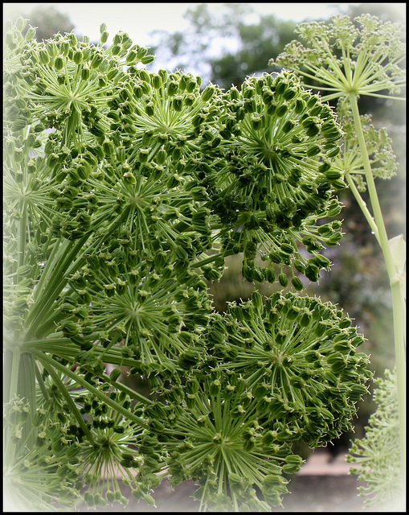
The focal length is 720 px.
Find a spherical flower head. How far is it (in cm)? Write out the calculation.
Position in the image: (278, 175)
Edge pixels: (273, 280), (276, 76)
Size in the image = √((276 - 273)² + (280 - 76)²) = 204 px
Real size ≈ 9.7 cm
Depth = focal length · real size / size in the image = 720 · 9.7 / 204 = 34.2 cm
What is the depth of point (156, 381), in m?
0.33
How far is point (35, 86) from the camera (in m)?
0.36
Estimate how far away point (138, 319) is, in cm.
33.6
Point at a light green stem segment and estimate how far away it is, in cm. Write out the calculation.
Position in the image: (394, 286)
Edge pixels: (356, 96), (404, 482)
Size in the image = √((404 - 356)² + (482 - 96)²) = 389 px
Real size ≈ 24.0 cm
Depth = focal length · real size / size in the image = 720 · 24.0 / 389 = 44.4 cm
